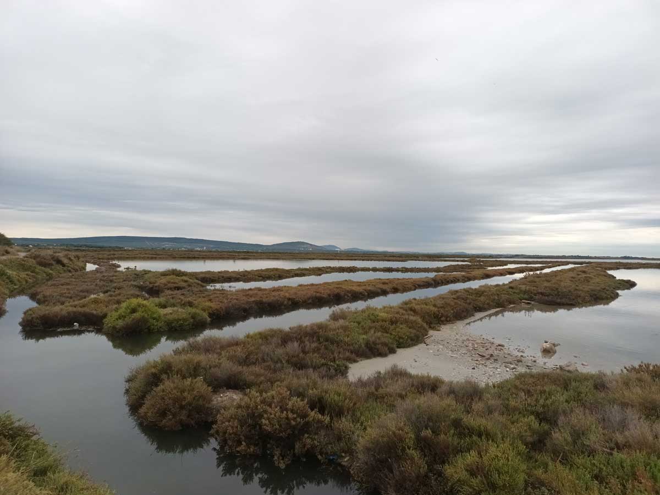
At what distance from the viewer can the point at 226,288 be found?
2939cm

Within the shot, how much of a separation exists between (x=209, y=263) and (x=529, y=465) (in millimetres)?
64337

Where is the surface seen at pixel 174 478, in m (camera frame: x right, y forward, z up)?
(-2.62, 5.53, -3.89)

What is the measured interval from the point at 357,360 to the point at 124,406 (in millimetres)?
6823

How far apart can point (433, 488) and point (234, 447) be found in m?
3.67

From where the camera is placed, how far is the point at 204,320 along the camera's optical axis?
1702 cm

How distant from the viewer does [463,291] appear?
26.9m

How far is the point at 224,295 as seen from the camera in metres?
23.2

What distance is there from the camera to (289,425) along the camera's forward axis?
609cm

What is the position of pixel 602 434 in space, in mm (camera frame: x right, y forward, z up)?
(3879, 4664, -2666)

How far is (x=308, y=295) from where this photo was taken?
995 inches

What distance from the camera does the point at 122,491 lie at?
5.11 metres

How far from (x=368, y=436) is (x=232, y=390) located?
4362 mm

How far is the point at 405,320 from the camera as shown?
15.8 meters

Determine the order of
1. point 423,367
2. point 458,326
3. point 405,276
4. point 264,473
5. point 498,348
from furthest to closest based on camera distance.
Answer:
point 405,276 → point 458,326 → point 498,348 → point 423,367 → point 264,473

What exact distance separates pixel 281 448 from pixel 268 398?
3.00 feet

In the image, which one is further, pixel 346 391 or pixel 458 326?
pixel 458 326

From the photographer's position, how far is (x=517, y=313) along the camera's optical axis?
22.4 m

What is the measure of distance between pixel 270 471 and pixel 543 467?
4.23 meters

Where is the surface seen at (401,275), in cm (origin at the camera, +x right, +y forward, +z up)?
(1097, 5047, -436)

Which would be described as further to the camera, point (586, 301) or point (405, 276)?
point (405, 276)

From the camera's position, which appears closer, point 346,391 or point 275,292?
point 346,391

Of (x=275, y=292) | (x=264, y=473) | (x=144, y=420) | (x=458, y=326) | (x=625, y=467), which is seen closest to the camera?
(x=625, y=467)
